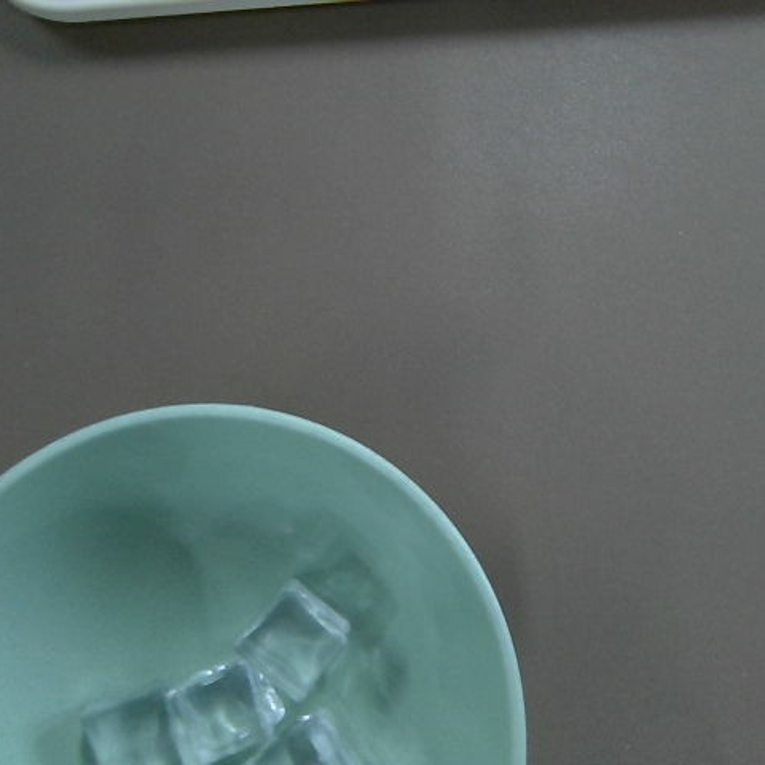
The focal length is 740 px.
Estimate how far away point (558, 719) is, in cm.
20.6
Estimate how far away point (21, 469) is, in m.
0.157
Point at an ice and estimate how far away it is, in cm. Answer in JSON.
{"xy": [297, 641], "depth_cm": 20.1}
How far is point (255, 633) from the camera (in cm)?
20.2
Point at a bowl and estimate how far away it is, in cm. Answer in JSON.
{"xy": [109, 569], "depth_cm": 19.4}
